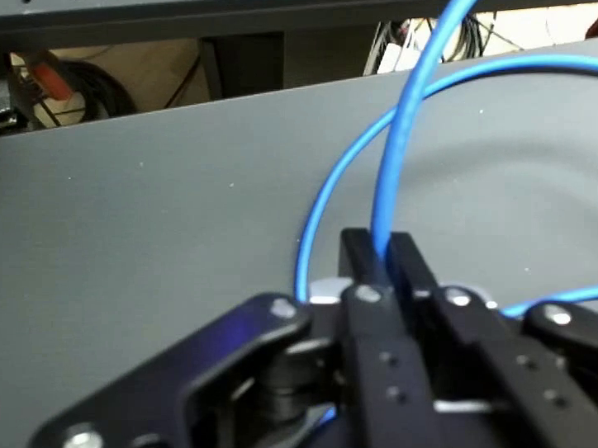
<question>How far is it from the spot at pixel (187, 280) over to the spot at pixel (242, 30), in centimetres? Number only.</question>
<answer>16.8</answer>
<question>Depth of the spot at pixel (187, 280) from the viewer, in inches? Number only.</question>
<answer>12.6</answer>
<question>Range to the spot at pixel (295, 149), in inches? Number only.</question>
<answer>13.3</answer>
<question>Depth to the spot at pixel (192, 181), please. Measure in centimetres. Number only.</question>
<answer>33.2</answer>
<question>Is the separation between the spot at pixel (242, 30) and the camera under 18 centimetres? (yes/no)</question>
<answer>No.</answer>
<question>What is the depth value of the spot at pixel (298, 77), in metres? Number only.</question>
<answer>0.476</answer>
